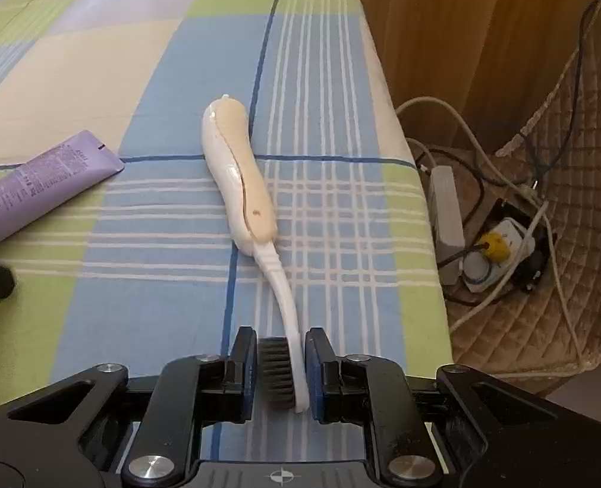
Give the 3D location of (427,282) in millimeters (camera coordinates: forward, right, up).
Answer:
(197, 58, -18)

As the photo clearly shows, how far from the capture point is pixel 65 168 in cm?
21.5

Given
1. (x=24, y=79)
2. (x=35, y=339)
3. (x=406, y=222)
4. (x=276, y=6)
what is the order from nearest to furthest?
(x=35, y=339), (x=406, y=222), (x=24, y=79), (x=276, y=6)

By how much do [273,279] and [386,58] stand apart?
0.61 meters

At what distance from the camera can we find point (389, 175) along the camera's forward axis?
23.3cm

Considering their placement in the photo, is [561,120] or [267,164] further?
[561,120]

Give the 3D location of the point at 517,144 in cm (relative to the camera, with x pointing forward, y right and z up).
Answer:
(72.6, 39.7, 17.8)

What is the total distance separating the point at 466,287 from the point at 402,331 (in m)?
0.38

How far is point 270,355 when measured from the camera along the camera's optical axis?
147mm

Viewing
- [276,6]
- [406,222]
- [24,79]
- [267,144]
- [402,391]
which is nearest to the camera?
[402,391]

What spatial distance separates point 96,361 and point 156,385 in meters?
0.11

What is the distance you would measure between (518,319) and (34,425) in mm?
580

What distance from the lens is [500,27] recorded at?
2.021 ft

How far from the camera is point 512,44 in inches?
25.27

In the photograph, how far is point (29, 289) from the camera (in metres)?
0.19

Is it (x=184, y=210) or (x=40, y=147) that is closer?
(x=184, y=210)

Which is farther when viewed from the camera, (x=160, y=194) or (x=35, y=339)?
(x=160, y=194)

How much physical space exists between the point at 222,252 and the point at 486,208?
53.9 cm

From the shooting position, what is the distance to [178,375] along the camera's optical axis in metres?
0.08

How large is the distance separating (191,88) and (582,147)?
582mm

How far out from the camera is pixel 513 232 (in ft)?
1.69

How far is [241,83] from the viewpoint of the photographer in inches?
10.92

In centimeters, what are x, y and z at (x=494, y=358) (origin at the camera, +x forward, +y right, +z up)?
(50.0, 24.0, -14.3)
